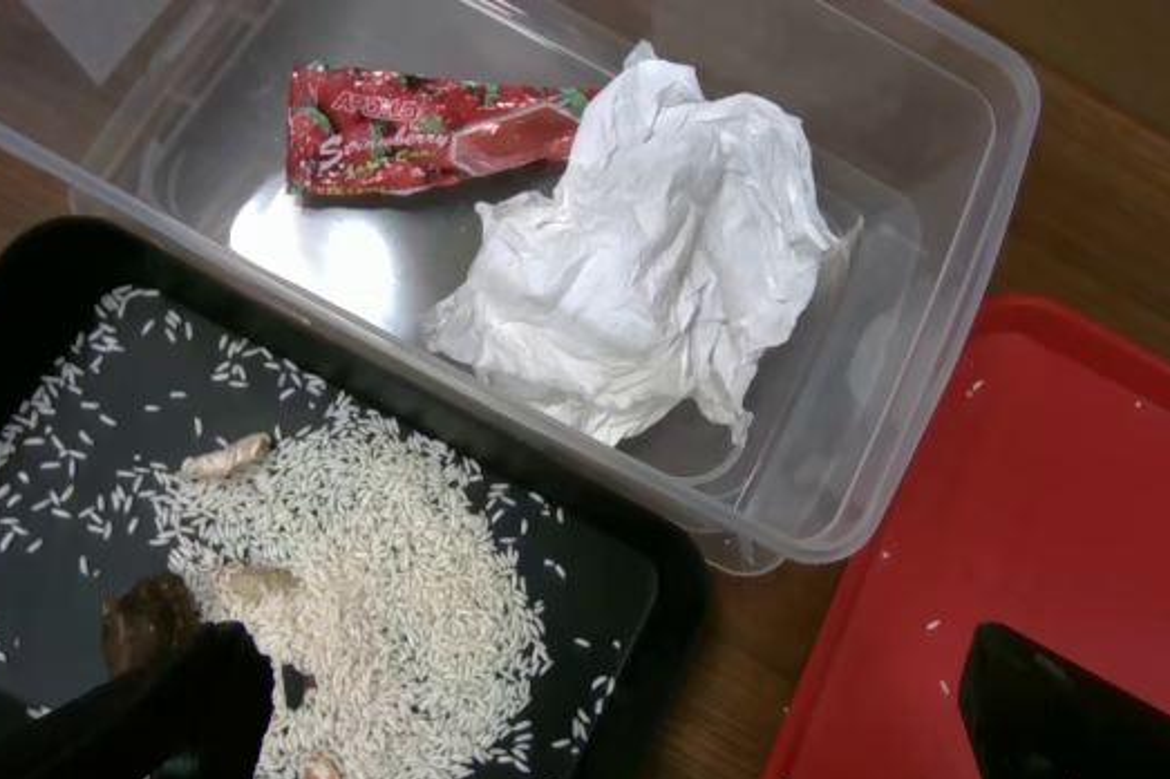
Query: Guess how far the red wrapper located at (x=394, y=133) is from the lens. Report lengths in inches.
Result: about 11.9 inches
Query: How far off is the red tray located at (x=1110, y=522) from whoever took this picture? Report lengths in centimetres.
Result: about 32.0 centimetres
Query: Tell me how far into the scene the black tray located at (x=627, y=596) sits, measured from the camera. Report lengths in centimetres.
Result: about 28.7 centimetres
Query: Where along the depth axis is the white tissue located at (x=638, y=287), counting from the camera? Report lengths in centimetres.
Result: about 26.7 centimetres
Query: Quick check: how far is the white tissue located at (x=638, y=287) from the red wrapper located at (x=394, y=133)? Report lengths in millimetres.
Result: about 127 millimetres
